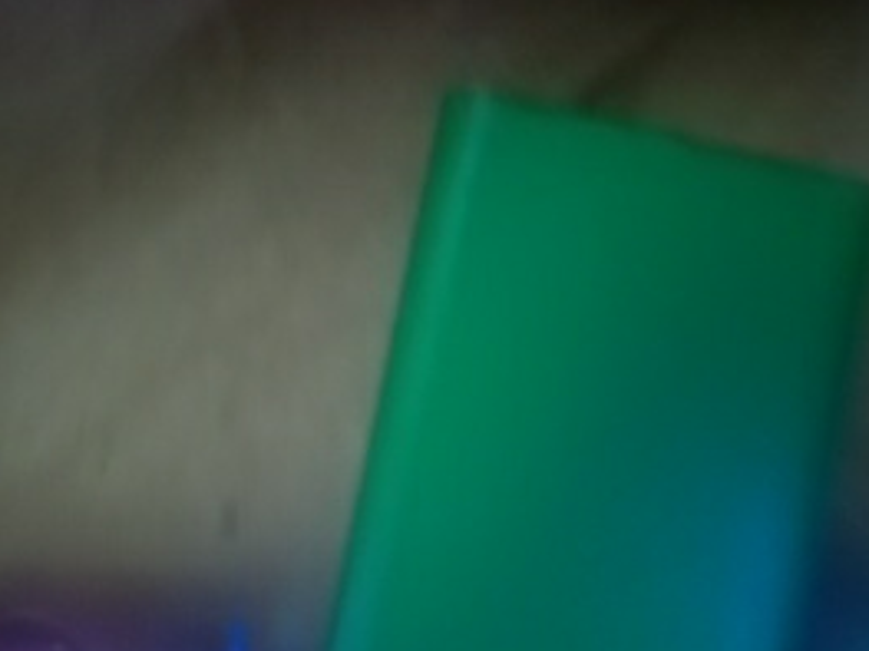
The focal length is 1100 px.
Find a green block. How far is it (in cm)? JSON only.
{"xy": [632, 305], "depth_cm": 7.7}
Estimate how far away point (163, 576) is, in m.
0.090
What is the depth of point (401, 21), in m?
0.094
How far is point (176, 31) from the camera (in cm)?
9.4
